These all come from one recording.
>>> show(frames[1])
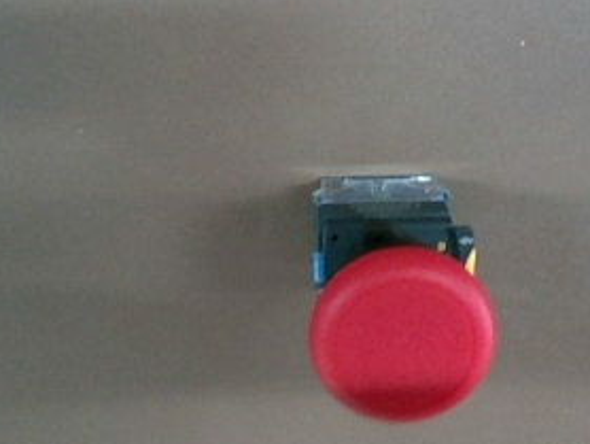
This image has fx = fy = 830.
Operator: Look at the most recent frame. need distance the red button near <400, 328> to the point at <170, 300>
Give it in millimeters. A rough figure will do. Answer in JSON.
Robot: {"answer_mm": 100}
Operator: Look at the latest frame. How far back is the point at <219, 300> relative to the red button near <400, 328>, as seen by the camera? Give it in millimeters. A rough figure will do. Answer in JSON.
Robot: {"answer_mm": 81}
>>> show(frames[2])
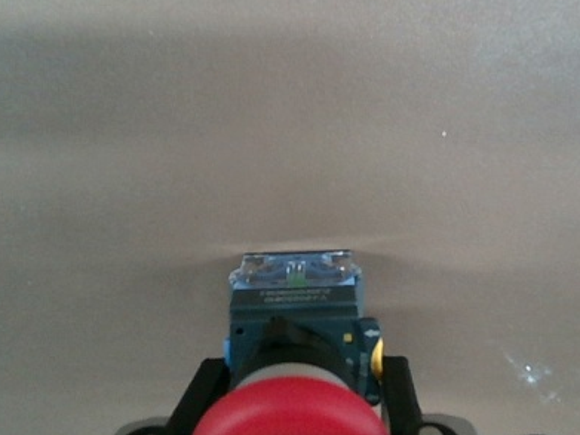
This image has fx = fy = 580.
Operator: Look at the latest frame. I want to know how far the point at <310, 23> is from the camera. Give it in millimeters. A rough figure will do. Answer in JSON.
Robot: {"answer_mm": 155}
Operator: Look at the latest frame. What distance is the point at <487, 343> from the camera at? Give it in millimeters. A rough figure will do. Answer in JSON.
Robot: {"answer_mm": 186}
